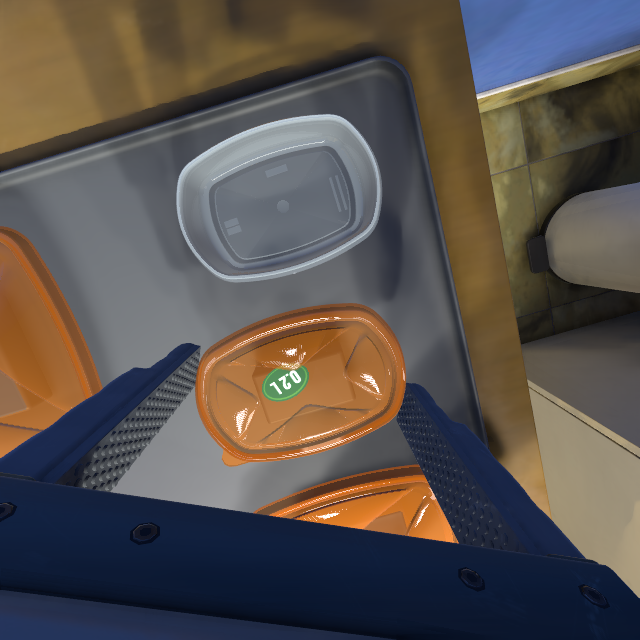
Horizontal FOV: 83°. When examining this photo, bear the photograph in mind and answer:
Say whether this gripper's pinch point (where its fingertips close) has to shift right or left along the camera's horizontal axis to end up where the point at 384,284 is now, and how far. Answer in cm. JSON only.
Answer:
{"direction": "right", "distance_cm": 5.5}

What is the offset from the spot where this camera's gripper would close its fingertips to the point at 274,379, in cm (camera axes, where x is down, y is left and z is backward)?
(-0.3, 1.5, 0.6)

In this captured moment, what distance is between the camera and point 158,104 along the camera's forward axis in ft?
0.74

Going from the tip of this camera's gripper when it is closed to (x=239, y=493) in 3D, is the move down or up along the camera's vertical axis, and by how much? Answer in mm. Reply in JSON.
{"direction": "down", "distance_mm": 97}

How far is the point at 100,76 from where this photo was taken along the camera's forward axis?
0.722ft

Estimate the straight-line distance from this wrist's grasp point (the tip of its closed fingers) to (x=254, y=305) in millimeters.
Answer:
72

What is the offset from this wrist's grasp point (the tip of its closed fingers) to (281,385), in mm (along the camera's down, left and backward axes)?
(0, 11, 5)

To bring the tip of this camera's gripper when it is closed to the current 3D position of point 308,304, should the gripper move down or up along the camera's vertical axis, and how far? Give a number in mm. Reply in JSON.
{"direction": "up", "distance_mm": 47}

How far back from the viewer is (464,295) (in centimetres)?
25.6

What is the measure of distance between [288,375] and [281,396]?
0.042 ft

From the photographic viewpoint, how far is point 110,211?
232 millimetres

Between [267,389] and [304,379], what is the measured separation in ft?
0.07

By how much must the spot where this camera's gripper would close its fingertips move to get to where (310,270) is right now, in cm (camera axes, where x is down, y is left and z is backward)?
(-6.9, -0.4, -4.0)

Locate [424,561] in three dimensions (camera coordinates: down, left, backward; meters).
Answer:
(0.045, -0.020, -0.068)

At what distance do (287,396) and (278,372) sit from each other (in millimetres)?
15

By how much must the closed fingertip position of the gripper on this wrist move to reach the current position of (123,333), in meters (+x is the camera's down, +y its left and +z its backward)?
(-0.027, 0.124, -0.044)

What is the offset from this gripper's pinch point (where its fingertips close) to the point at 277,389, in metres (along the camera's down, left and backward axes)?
(0.002, 0.013, 0.005)

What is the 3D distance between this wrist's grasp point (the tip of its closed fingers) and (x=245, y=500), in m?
0.14

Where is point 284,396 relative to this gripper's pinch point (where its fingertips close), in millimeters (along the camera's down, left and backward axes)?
(6, 9, 4)

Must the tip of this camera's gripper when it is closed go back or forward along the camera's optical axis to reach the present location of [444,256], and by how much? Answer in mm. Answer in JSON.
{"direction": "forward", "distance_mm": 33}
